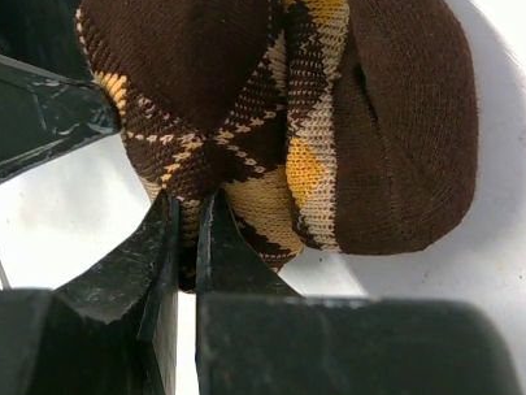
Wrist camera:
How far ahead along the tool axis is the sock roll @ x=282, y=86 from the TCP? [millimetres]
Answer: 8mm
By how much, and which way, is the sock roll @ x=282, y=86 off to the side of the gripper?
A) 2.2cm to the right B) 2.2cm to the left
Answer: A)
